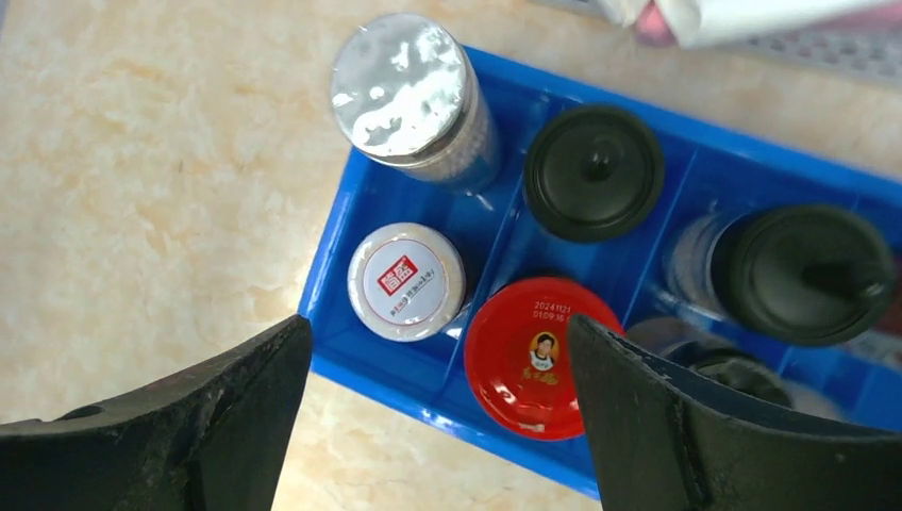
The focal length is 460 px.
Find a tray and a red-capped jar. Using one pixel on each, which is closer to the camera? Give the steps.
Tray: pixel (731, 169), depth ≈ 24.3 cm
Red-capped jar: pixel (515, 350), depth ≈ 18.7 cm
Comparison: 18.7 < 24.3
Answer: red-capped jar
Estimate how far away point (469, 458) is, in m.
0.34
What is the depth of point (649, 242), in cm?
26.4
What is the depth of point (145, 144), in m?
0.38
